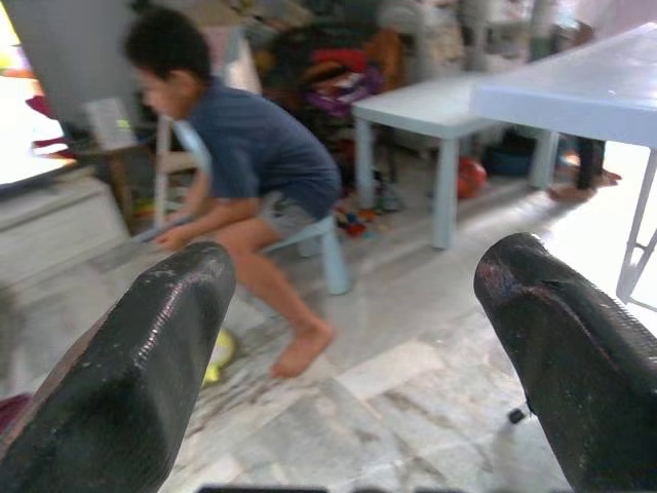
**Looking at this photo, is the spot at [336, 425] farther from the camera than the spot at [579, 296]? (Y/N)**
Y

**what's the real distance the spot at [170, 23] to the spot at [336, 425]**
Approx. 945 mm

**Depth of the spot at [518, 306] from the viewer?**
Approx. 82 mm

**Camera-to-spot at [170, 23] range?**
Approx. 867 mm

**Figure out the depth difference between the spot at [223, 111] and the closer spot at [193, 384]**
Approx. 861 mm

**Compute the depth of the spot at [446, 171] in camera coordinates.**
Approx. 1329 mm

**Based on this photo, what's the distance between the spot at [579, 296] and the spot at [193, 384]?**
Approx. 72 mm

